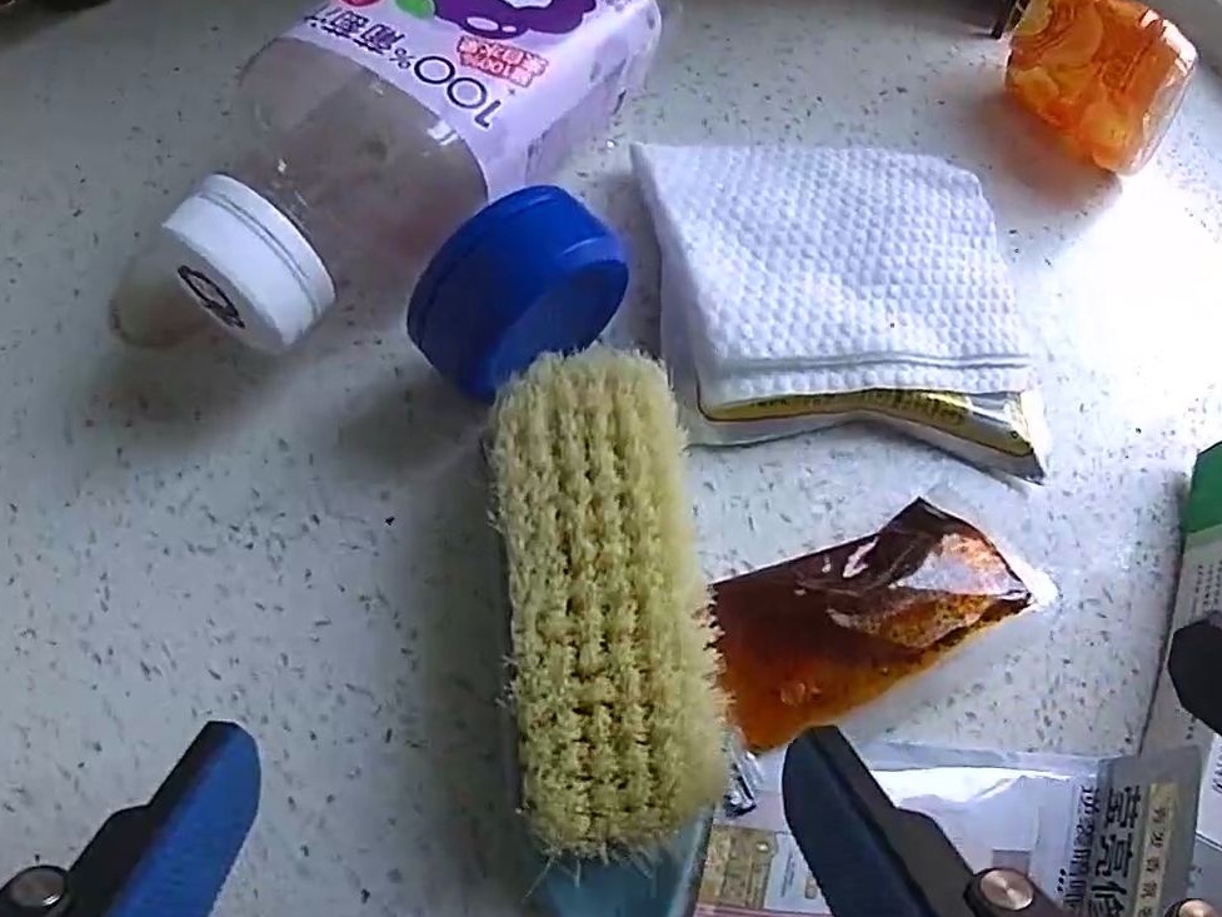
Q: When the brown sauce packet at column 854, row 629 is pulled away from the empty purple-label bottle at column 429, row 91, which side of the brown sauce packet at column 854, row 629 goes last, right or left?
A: Left
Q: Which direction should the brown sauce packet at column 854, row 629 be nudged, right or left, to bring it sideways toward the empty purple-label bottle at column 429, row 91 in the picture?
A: Left
